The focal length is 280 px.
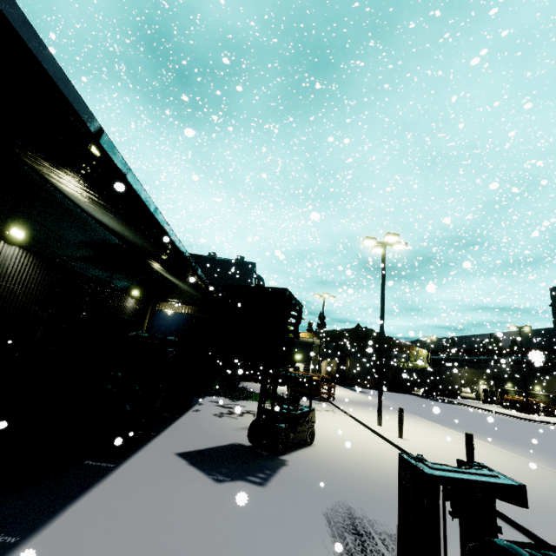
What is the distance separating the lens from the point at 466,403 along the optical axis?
35750 millimetres

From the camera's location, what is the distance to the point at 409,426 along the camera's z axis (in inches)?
578

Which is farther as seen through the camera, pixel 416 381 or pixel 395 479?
pixel 416 381

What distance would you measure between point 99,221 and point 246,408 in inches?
443

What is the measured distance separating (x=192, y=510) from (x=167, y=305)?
19.2 metres

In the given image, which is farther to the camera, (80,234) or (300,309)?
(80,234)

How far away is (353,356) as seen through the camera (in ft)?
116

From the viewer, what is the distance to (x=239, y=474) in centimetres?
648

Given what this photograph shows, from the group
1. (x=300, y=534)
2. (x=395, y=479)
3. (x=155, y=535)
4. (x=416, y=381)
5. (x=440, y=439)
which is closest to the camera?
(x=155, y=535)

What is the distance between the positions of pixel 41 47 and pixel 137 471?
7.29 metres

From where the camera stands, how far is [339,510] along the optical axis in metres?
5.46

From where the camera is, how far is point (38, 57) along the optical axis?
294cm

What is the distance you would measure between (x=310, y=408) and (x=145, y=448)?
5143 millimetres

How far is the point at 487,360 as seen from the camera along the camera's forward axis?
44531 millimetres

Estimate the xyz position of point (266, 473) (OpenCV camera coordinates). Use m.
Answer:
(-0.28, 4.73, 6.71)

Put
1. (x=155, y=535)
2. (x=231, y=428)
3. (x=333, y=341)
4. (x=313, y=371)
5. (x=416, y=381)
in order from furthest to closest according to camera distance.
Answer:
(x=333, y=341)
(x=416, y=381)
(x=313, y=371)
(x=231, y=428)
(x=155, y=535)

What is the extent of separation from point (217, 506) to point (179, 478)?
1.33m

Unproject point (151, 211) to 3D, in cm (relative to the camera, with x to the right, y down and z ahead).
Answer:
(-276, -145, 607)

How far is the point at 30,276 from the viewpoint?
10438 millimetres

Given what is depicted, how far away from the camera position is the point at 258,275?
99.9 ft

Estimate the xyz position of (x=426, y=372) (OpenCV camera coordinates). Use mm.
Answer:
(20650, 13065, 38531)

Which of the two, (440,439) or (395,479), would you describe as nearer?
(395,479)

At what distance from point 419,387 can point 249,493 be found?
41617 millimetres
